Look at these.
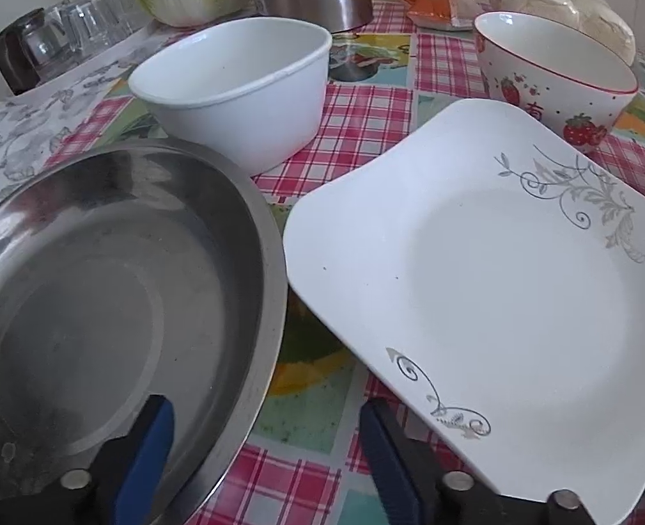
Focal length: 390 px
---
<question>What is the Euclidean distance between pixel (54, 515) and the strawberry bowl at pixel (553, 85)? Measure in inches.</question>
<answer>10.0 in</answer>
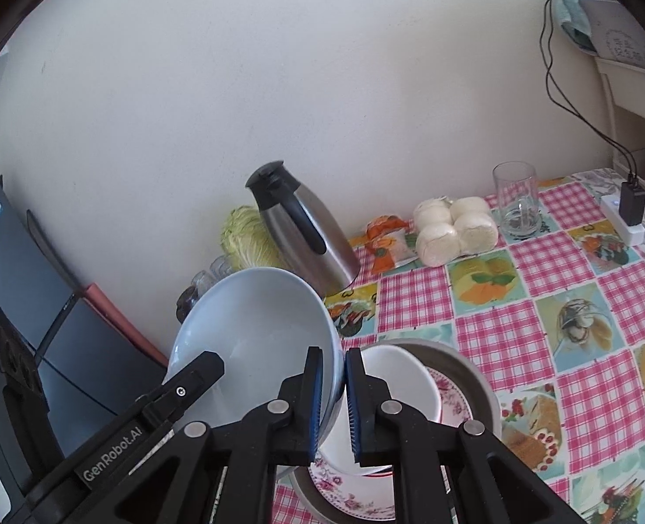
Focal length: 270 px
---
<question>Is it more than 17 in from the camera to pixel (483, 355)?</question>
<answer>No</answer>
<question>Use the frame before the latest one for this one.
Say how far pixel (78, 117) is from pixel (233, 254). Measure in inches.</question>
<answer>11.3 in</answer>
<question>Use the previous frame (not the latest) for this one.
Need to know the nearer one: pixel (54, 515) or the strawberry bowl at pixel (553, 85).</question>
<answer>Pixel (54, 515)</answer>
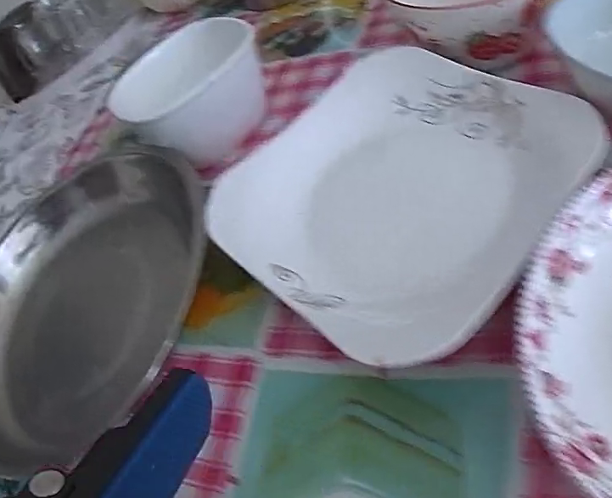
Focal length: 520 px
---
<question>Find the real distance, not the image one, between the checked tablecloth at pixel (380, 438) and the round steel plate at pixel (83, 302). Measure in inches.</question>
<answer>9.0 in</answer>
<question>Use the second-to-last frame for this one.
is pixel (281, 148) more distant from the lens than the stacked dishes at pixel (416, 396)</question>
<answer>Yes</answer>
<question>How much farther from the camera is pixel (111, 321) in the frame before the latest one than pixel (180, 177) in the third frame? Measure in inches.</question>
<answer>34.3 in</answer>
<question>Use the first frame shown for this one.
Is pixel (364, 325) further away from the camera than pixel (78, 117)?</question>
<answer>No</answer>
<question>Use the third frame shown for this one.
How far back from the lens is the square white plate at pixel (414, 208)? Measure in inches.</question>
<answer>10.3 in</answer>
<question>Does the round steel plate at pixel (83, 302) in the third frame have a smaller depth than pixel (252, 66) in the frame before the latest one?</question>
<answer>Yes</answer>
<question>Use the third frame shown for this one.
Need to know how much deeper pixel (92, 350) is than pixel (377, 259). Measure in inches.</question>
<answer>2.0 in</answer>
